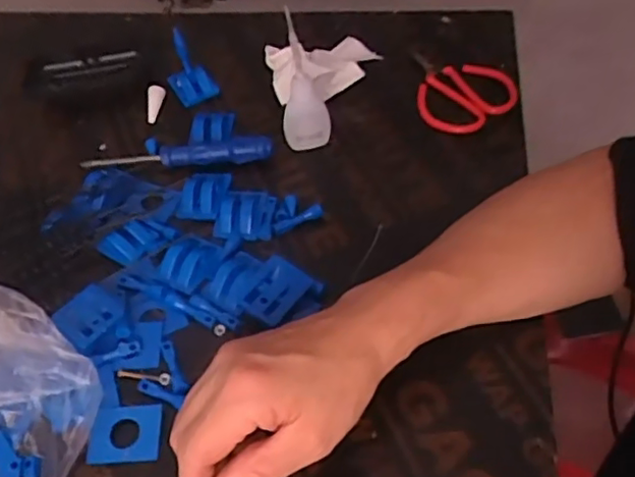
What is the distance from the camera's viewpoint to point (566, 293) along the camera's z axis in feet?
1.23

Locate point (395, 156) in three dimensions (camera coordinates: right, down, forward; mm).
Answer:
(60, -63, 490)

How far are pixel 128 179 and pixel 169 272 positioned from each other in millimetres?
99

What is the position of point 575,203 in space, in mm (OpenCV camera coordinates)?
(149, -20, 365)

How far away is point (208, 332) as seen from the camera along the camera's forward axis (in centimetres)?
41.1

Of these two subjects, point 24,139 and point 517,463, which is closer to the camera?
point 517,463

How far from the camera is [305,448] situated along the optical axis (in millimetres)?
305

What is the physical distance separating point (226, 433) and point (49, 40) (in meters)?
0.50

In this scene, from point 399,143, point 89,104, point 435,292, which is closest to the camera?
point 435,292

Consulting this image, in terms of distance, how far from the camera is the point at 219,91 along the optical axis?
1.830 feet

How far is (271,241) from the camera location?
45.3 cm

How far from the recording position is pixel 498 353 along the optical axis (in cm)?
38.5

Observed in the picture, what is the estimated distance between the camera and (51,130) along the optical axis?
1.756ft

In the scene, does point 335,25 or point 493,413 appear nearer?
point 493,413

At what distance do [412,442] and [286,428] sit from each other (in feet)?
0.30

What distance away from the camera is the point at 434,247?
0.38 metres

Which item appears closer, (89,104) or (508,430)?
(508,430)

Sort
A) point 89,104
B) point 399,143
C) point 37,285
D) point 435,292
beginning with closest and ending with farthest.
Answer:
point 435,292, point 37,285, point 399,143, point 89,104

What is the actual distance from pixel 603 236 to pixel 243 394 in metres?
0.22

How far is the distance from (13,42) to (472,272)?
1.756 ft

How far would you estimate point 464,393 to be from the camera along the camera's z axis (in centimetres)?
37.4

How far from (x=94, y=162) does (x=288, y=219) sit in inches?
6.81

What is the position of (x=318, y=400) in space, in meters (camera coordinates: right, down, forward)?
(0.000, 0.076, 0.300)
